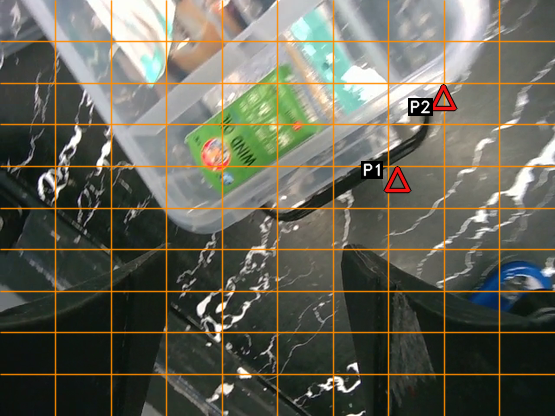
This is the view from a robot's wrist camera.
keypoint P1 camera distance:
10.3 inches.
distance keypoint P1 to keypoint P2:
2.6 inches.
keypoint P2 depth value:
9.5 inches.
